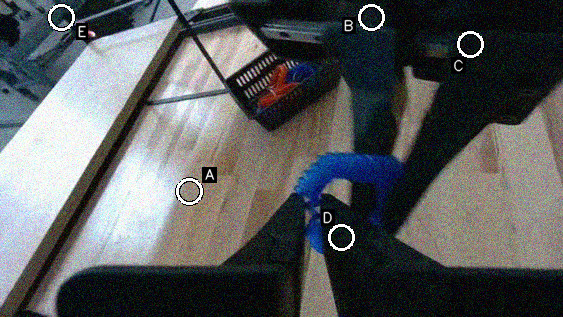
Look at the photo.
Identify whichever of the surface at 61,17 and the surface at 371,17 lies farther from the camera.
the surface at 61,17
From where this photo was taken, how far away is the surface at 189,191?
41.0 centimeters, roughly.
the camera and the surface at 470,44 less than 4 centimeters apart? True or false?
False
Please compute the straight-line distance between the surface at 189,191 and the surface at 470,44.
Around 38.7 centimeters, point to point.
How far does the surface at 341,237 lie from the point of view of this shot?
That's 7.4 centimeters.
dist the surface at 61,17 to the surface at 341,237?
Best guess: 354.5 centimeters.
